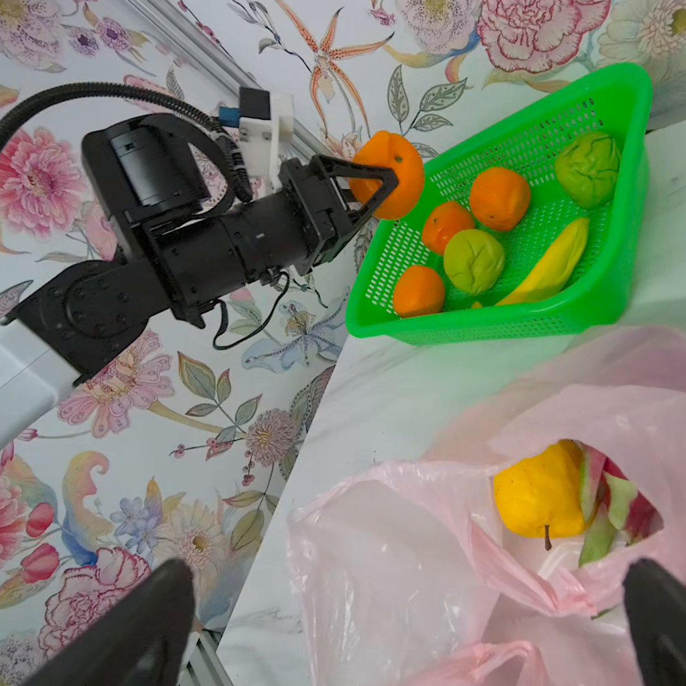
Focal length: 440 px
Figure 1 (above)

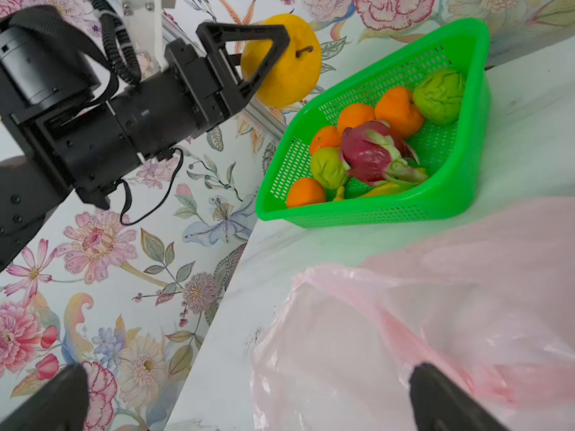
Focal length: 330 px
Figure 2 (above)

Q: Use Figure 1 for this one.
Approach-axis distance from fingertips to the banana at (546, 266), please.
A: 37.0 centimetres
